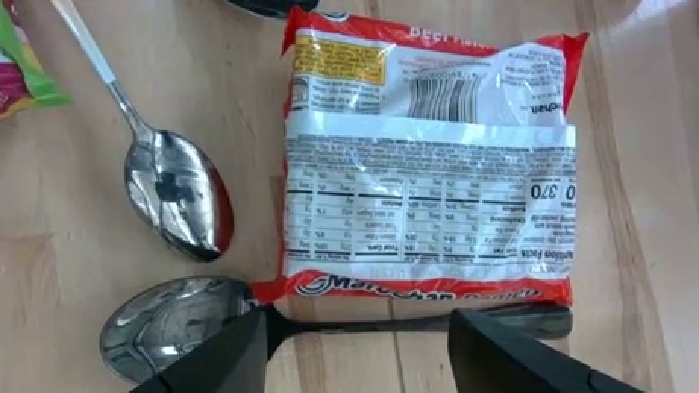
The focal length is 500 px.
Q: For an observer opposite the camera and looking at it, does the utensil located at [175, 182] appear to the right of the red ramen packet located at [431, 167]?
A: Yes
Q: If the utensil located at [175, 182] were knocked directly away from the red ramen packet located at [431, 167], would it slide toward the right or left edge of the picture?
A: Left
